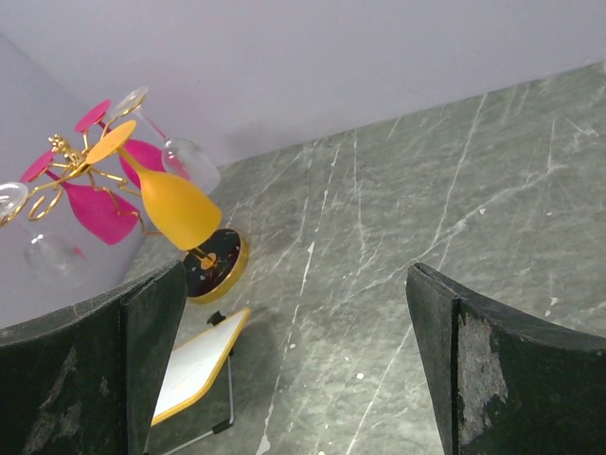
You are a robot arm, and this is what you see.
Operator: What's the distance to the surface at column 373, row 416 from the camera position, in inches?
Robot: The distance from the camera to the surface at column 373, row 416 is 16.0 in.
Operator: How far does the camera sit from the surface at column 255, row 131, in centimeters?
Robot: The surface at column 255, row 131 has a depth from the camera of 82.5 cm.
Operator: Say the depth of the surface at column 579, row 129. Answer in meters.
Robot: Along the camera's viewing axis, the surface at column 579, row 129 is 0.495 m out.
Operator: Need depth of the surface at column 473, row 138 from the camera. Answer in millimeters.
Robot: From the lens, the surface at column 473, row 138 is about 578 mm away.
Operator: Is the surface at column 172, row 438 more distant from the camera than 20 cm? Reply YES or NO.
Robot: YES.
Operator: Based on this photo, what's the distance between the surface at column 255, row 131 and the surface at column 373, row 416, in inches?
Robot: The distance of the surface at column 255, row 131 from the surface at column 373, row 416 is about 24.5 in.
